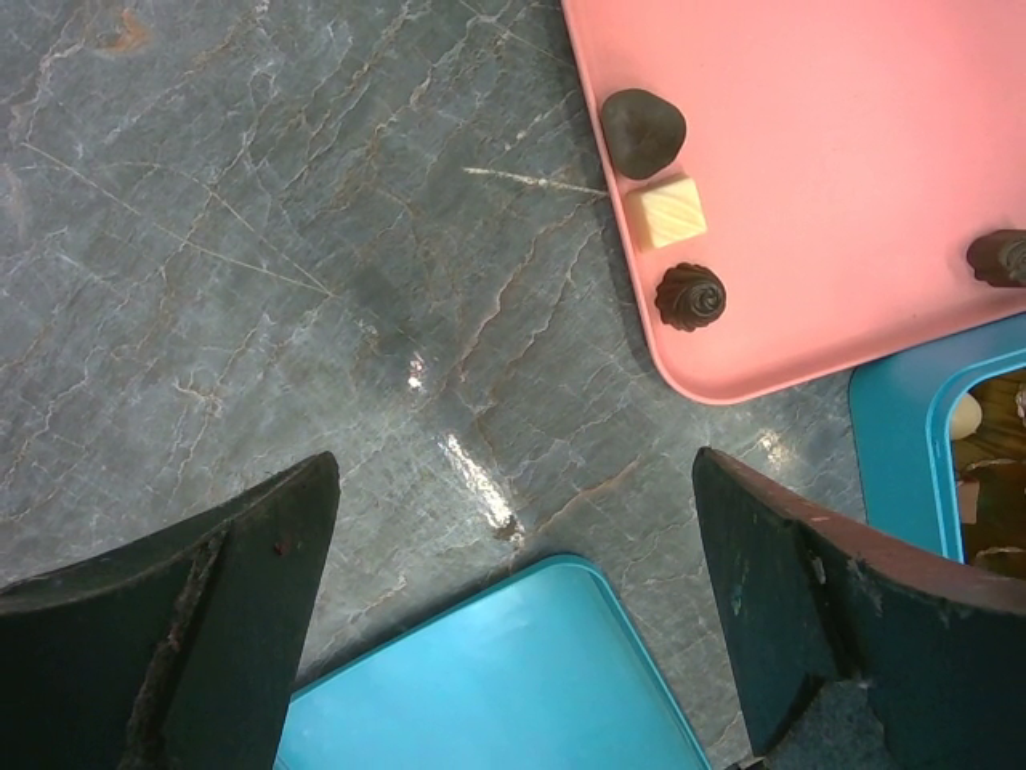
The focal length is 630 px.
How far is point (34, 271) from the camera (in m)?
0.249
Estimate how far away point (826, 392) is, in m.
0.294
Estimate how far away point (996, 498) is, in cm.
26.7
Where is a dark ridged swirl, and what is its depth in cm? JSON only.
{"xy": [690, 295], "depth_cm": 25.8}
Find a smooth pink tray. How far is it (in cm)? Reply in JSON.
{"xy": [853, 151], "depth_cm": 26.8}
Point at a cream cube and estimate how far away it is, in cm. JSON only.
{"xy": [664, 212], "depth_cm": 25.0}
